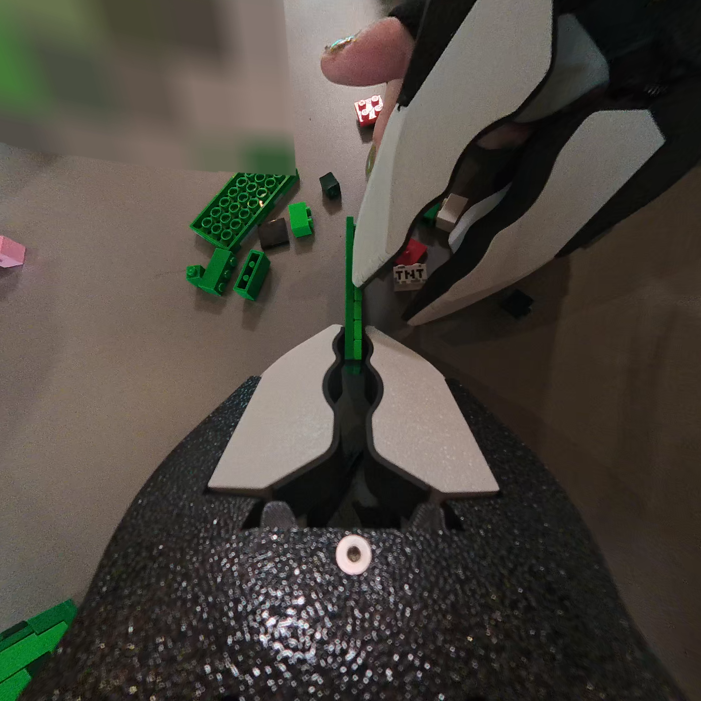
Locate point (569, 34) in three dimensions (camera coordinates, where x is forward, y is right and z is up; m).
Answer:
(0.087, 0.065, 0.093)

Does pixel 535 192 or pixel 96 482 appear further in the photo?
pixel 96 482

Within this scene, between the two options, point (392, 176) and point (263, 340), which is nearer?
point (392, 176)

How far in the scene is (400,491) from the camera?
0.07 m

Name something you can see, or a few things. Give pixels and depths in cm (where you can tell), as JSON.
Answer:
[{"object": "red brick", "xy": [411, 252]}, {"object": "dark tile", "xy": [274, 234], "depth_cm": 16.6}, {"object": "small lettered block", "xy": [409, 276], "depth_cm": 14.4}, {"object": "worktop", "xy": [114, 360], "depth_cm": 16.2}, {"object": "thin green plate", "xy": [352, 280]}, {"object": "flipped green baseplate", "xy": [242, 206], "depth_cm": 17.4}]

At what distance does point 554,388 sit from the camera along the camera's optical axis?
0.426ft

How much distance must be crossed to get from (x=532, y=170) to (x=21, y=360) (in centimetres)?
26.8

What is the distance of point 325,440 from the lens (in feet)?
0.24

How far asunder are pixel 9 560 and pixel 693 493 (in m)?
0.30

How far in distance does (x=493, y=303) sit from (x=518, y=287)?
15mm

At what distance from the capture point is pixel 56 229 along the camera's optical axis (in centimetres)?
19.3

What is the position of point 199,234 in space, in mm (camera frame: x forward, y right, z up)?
(171, -88, 68)

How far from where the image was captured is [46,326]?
0.571ft

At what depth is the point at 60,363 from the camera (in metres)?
0.17

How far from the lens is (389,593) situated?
4.5cm

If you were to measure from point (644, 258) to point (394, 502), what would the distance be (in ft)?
0.54

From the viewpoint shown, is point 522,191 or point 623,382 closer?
point 522,191

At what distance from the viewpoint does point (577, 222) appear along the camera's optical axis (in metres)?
0.10
